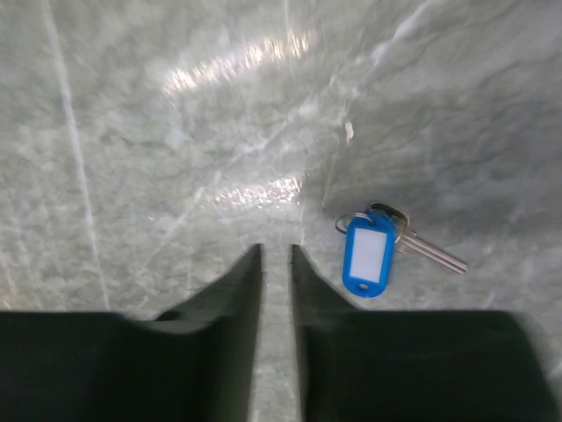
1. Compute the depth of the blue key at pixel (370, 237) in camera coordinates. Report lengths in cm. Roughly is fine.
Close to 16 cm.
